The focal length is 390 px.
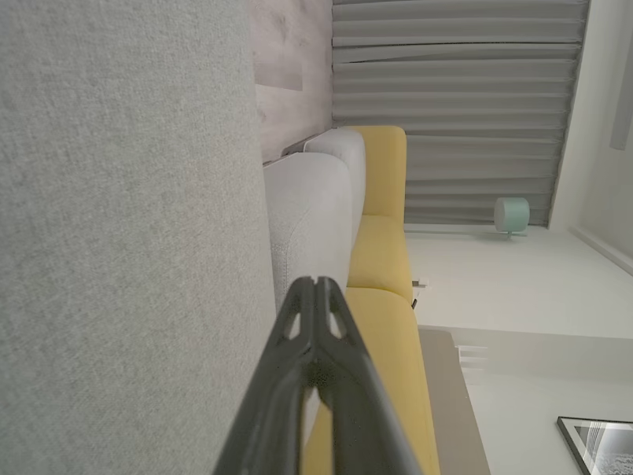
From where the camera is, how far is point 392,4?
321.6 centimetres

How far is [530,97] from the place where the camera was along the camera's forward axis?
129.79 inches

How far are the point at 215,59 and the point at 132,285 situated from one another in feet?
0.520

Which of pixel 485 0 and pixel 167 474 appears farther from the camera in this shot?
pixel 485 0

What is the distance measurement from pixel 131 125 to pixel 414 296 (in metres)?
2.309

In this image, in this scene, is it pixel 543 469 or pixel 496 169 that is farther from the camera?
pixel 496 169

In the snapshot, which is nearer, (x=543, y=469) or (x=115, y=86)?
(x=115, y=86)

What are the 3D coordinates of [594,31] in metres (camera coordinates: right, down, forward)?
(2.178, -1.619, 3.021)

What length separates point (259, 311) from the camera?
33.5 centimetres

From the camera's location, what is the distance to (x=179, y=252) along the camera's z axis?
0.195m

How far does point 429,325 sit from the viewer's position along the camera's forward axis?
201.3 centimetres

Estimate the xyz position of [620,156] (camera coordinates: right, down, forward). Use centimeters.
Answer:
(237.3, -63.2, 299.8)

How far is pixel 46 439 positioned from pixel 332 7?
3.735 m

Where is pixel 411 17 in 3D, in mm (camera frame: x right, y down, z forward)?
(780, -1806, 3226)

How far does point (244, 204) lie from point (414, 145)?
137.38 inches

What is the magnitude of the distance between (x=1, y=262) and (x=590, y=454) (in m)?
2.031

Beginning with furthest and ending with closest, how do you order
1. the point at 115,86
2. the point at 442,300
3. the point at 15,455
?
the point at 442,300, the point at 115,86, the point at 15,455

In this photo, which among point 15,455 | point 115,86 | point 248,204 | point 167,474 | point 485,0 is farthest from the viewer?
point 485,0

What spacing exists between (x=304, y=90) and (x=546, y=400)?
2.110 m

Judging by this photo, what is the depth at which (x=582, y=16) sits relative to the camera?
10.025 feet

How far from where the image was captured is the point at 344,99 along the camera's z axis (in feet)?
11.497

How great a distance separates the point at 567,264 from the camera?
2.788 meters

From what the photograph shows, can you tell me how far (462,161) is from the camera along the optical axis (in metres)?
3.539
